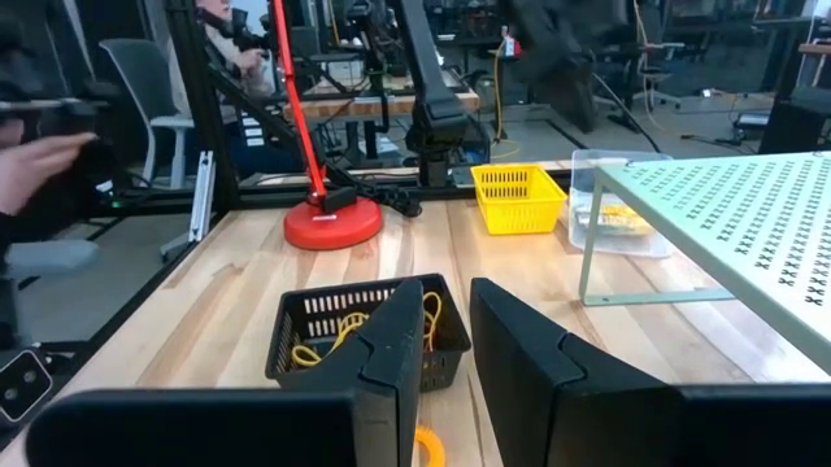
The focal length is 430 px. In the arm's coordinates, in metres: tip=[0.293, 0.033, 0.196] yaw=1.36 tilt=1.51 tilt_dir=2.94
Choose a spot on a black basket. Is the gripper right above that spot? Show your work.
Black basket: pixel (309, 311)
Spot straight below the gripper: below the picture
Error right in the picture ≈ -0.126 m
Error up in the picture ≈ 0.244 m
Picture right, in the arm's axes = (cos(yaw), sin(yaw)) = (cos(1.36), sin(1.36)) = (0.209, 0.978)
Picture up, in the arm's axes = (-sin(yaw), cos(yaw)) = (-0.978, 0.209)
Move = error right × picture right + error up × picture up = -0.126 × (0.209, 0.978) + 0.244 × (-0.978, 0.209) = (-0.265, -0.072) m
New position = tip + move = (0.293, 0.033) + (-0.265, -0.072) = (0.028, -0.039) m
Length of the move = √((-0.265)² + (-0.072)²) = 0.275 m
Lined up (within 0.02 m)? 0.275 ≥ 0.02, so no
